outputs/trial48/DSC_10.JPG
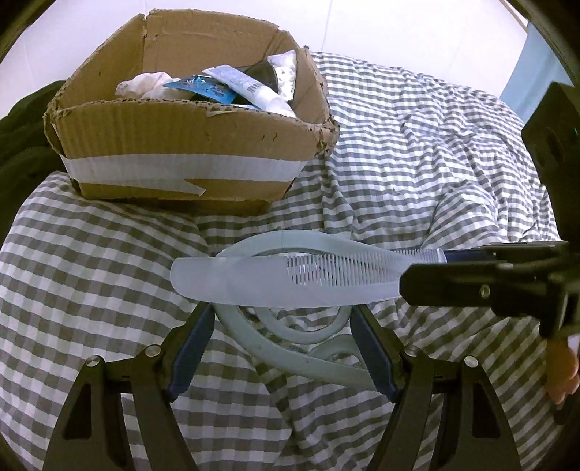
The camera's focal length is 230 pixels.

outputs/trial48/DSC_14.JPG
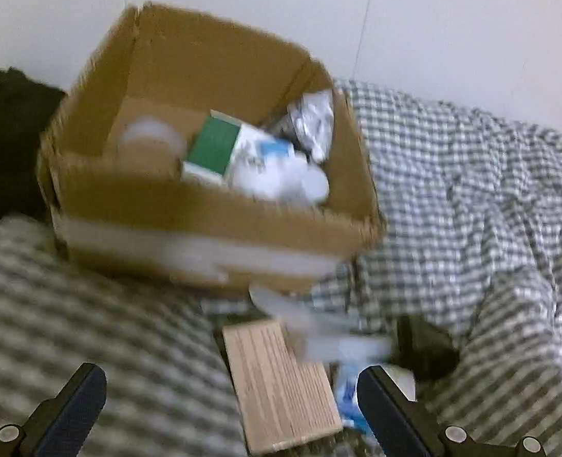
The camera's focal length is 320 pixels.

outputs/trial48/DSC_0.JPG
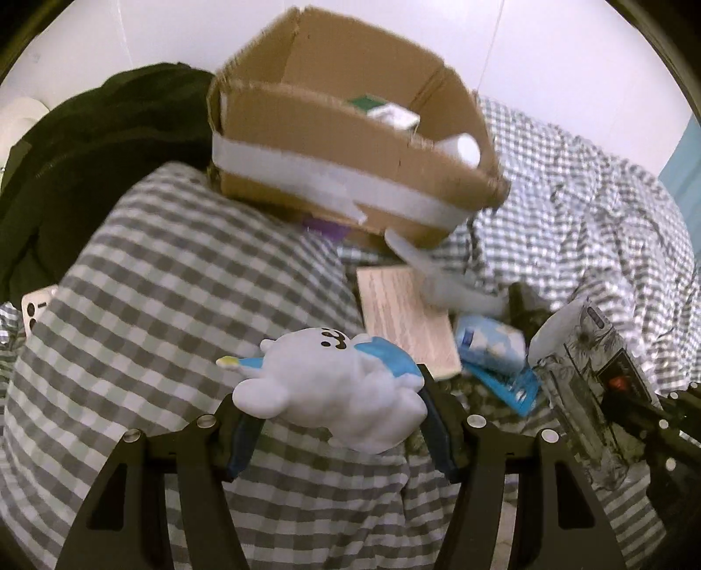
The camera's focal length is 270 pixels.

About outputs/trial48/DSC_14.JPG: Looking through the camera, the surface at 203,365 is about 20 centimeters away.
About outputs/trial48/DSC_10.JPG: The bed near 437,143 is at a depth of 32 centimeters.
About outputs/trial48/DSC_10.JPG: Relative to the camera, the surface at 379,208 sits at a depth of 25 centimeters.
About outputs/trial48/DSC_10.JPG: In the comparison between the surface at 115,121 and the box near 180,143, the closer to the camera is the surface at 115,121.
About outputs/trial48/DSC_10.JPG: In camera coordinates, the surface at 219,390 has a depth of 10 centimeters.
